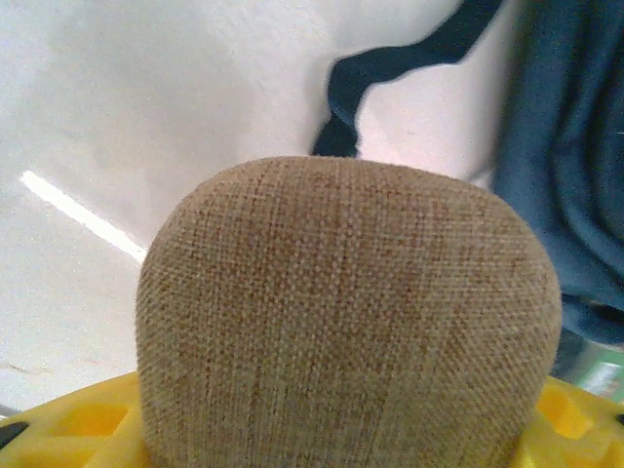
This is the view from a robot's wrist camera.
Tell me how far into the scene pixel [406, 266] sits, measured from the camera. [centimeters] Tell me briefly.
Pixel [406, 266] lies at roughly 4.9 centimeters from the camera.

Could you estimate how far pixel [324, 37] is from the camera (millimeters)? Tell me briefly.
The distance between the lens and pixel [324, 37] is 147 millimeters.

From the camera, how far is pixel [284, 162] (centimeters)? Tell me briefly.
Relative to the camera, pixel [284, 162] sits at a depth of 5.5 centimeters.

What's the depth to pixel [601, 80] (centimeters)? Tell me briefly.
The distance between the lens and pixel [601, 80] is 15.6 centimeters.

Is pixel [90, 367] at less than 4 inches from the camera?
No

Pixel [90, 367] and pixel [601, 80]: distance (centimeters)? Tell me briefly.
From pixel [90, 367] to pixel [601, 80] it is 26.1 centimeters.

